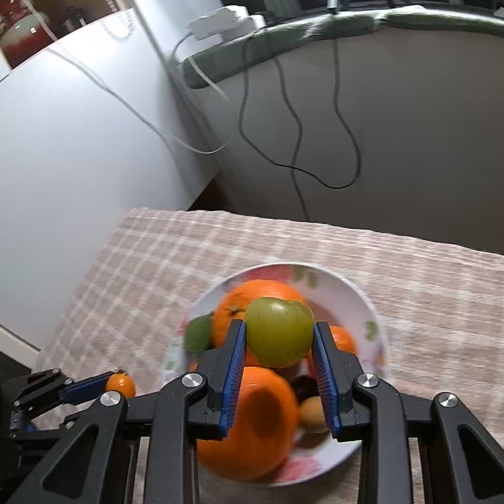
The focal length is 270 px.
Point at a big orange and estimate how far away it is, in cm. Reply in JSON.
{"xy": [258, 442], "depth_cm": 12.0}
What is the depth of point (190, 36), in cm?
42.7
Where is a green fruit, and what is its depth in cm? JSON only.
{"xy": [280, 327], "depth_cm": 10.9}
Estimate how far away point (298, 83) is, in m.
0.403
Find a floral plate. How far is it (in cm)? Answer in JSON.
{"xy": [334, 298], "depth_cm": 20.6}
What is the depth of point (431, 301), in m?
0.201
